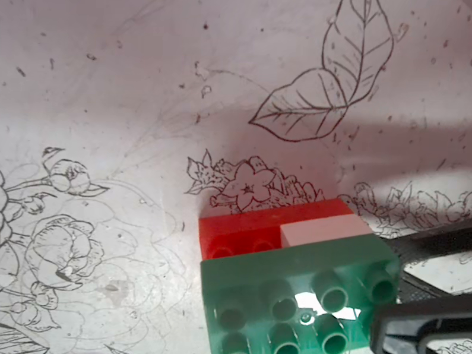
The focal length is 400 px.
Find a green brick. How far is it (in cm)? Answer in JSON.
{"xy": [290, 302], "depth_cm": 12.3}
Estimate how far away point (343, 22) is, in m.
0.15
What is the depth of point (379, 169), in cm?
17.9
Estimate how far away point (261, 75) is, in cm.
15.5
